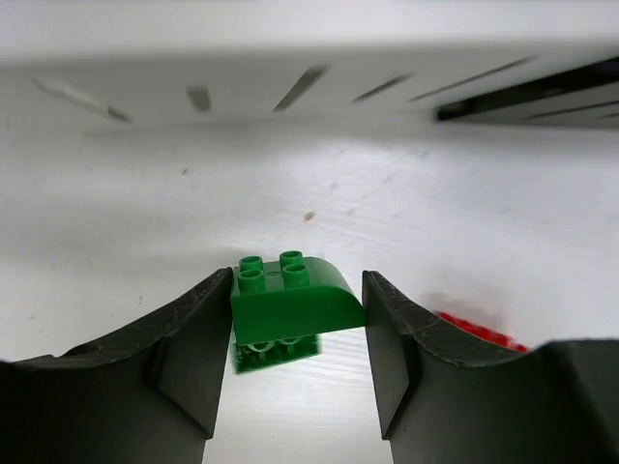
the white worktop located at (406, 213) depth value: 0.23 m.
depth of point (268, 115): 0.18 m.
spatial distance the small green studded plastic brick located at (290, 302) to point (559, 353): 0.10 m.
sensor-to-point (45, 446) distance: 0.05 m.
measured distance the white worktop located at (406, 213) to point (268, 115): 0.10 m.
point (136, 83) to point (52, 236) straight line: 0.13 m.
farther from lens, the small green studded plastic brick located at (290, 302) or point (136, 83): The small green studded plastic brick located at (290, 302).
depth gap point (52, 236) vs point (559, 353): 0.15 m.
